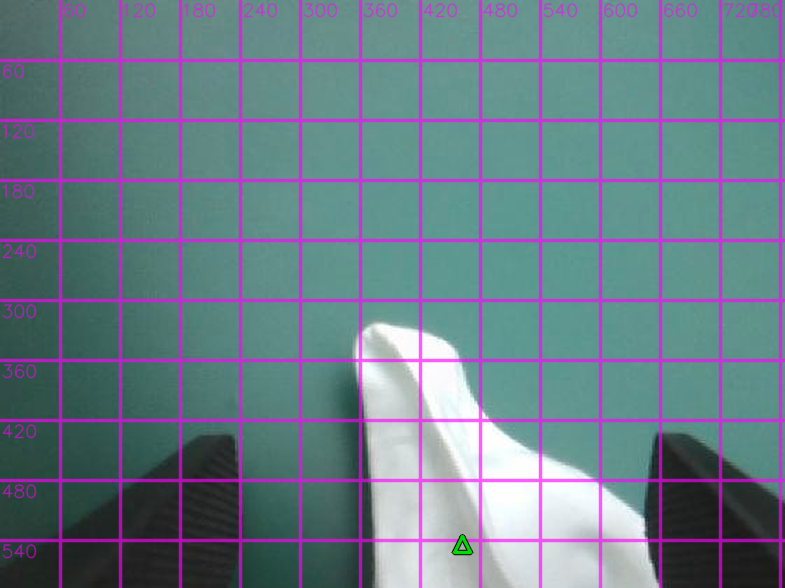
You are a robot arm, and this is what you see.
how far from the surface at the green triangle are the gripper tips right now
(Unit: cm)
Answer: about 4.3 cm
